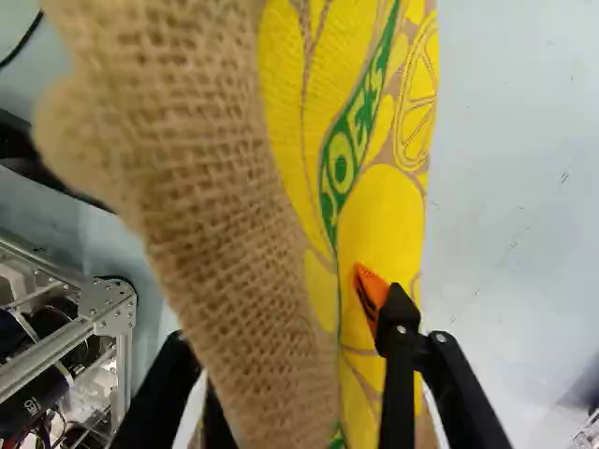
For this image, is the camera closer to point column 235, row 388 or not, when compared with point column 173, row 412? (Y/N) Y
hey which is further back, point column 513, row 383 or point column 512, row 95 point column 513, row 383
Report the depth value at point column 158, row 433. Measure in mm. 84 mm
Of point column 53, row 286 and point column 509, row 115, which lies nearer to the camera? point column 509, row 115
